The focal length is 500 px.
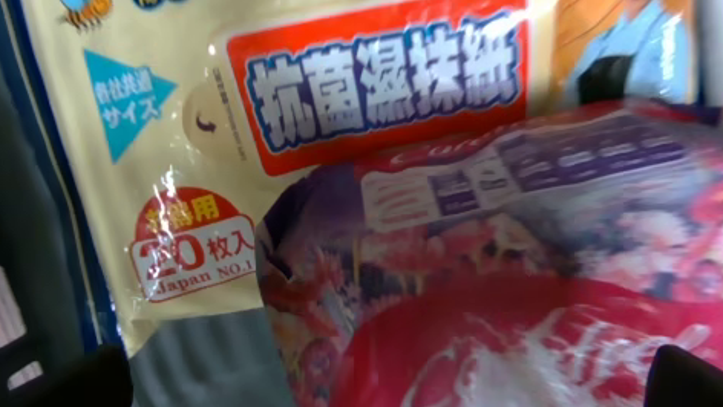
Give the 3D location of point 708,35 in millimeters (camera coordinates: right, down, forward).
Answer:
(117, -57, 161)

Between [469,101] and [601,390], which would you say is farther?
[469,101]

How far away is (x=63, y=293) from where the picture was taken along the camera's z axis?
18.8 cm

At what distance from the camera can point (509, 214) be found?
114 millimetres

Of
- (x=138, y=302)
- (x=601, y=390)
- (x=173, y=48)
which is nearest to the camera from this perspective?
(x=601, y=390)

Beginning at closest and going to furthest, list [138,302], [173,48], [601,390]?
[601,390] < [173,48] < [138,302]

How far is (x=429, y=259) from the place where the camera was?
0.370 feet

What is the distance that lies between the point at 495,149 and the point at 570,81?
0.040 metres

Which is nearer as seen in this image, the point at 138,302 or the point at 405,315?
the point at 405,315

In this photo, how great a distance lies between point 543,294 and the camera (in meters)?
0.109

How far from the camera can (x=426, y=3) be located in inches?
5.37

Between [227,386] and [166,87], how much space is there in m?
0.120

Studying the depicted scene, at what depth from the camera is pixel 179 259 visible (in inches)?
6.24

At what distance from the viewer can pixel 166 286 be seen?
0.161m

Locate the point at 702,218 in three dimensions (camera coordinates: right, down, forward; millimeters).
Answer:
(77, 3, 108)

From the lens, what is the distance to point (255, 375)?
0.652 ft

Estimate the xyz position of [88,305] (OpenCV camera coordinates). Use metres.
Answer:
(-0.090, 0.034, 0.168)

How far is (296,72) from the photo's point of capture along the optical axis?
14.2 centimetres

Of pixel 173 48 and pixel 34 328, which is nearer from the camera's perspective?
pixel 173 48

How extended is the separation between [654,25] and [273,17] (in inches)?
4.46

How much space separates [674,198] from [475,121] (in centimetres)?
6.1

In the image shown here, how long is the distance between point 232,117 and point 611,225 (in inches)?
4.10

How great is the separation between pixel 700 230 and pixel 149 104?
0.475 ft
